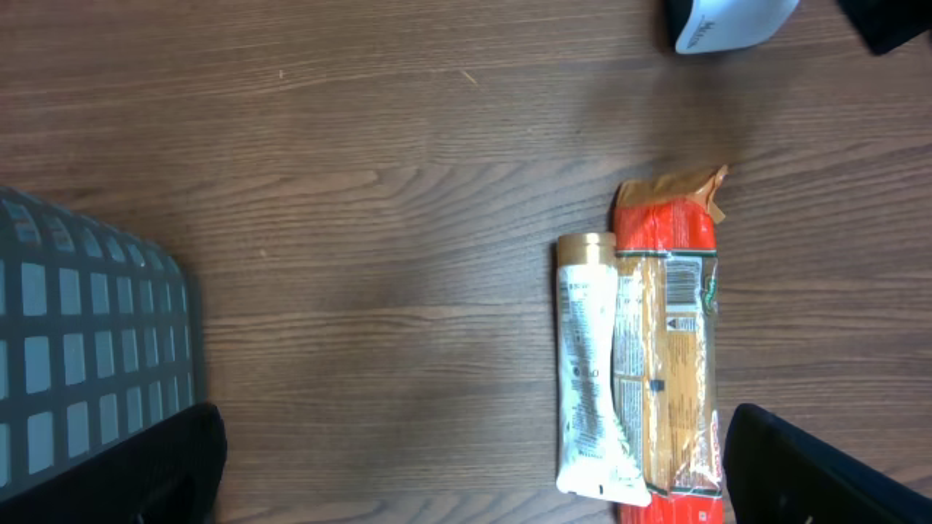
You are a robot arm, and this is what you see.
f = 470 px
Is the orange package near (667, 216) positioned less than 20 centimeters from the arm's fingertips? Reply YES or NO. NO
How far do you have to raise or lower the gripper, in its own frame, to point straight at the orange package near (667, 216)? down 5.7 centimeters
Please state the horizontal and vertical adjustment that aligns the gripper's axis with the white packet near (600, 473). right 10.2 centimeters and down 23.1 centimeters
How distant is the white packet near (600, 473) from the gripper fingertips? ~31.1 centimeters
